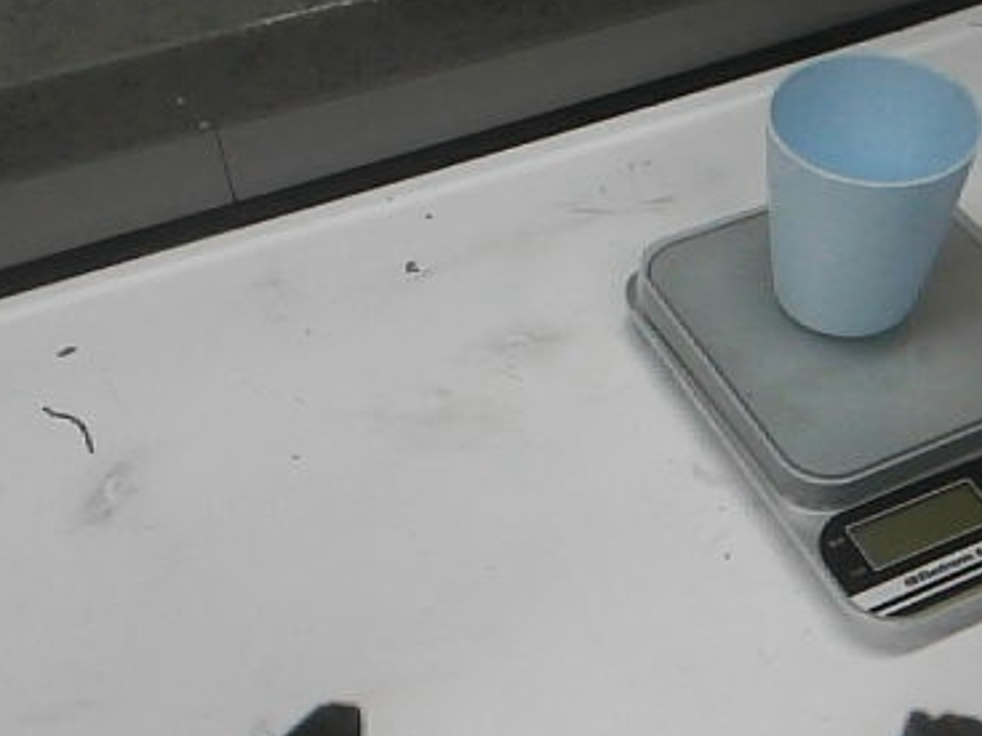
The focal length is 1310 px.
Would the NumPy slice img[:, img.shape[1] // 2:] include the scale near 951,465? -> Yes.
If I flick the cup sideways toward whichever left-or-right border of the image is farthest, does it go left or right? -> Left.
